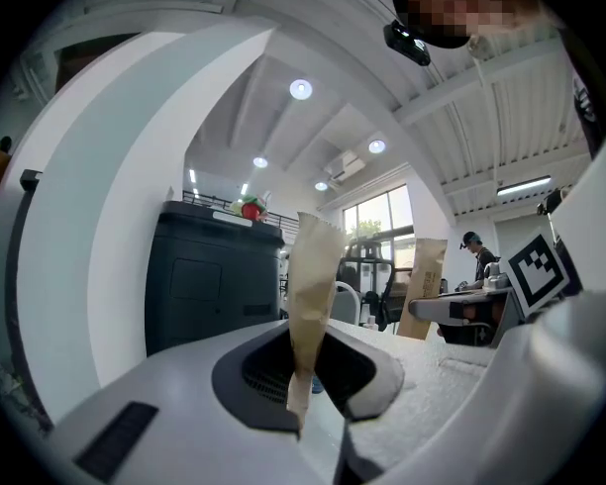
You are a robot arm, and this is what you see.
<question>How far off is the spot at pixel (228, 259) from the spot at pixel (344, 140)? Use meters.</question>
<answer>The distance is about 5.74 m.</answer>
<question>How far off is the spot at pixel (237, 137) from the spot at pixel (242, 109)? Use meters.</question>
<answer>The distance is about 1.21 m.</answer>
<question>How far off is the spot at pixel (374, 278) from the spot at pixel (353, 258)? Use meters.</question>
<answer>The distance is about 0.26 m.</answer>
<question>Tell me the distance from the camera to the spot at pixel (242, 109). Use meters.</question>
<answer>Around 3.56 m.</answer>
<question>Depth estimate for the spot at pixel (353, 258), please. Use meters.</question>
<answer>Close to 1.15 m.</answer>
